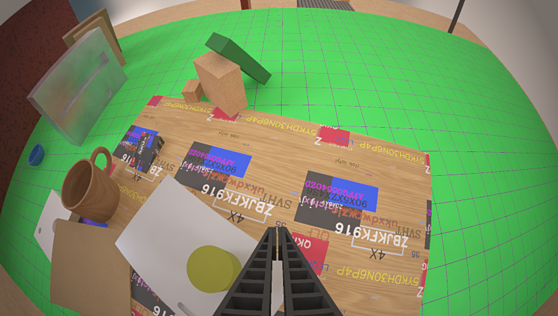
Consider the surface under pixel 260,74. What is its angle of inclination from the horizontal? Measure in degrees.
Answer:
90 degrees
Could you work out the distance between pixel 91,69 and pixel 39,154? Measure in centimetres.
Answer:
27.7 centimeters
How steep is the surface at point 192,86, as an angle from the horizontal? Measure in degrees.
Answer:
1 degree
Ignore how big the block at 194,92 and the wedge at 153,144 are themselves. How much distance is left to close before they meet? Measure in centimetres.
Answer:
8.9 centimeters
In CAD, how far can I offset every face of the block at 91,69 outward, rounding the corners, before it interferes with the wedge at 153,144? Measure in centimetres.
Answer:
19.6 centimeters
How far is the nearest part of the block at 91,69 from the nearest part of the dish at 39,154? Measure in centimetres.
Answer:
13.0 centimeters
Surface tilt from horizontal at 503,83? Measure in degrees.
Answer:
0 degrees
